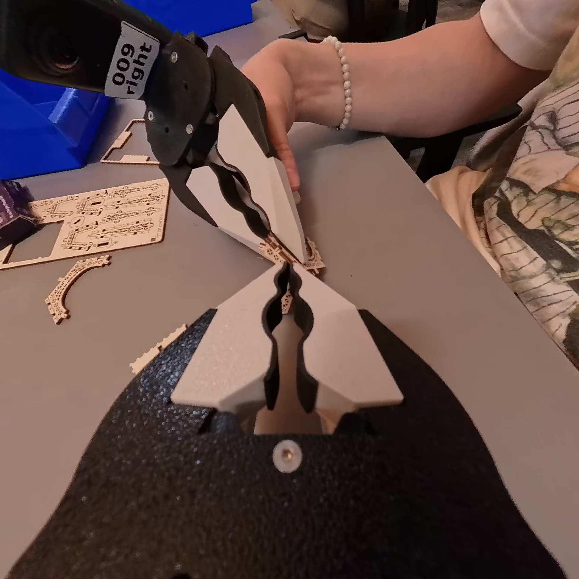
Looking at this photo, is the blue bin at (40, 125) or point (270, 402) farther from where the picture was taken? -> blue bin at (40, 125)
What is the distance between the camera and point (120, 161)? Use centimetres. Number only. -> 29.2
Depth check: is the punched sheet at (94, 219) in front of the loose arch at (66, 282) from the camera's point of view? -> No.
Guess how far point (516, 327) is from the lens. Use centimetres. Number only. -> 16.5
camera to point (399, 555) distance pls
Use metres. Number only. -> 0.038
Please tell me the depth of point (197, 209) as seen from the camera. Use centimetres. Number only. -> 17.6
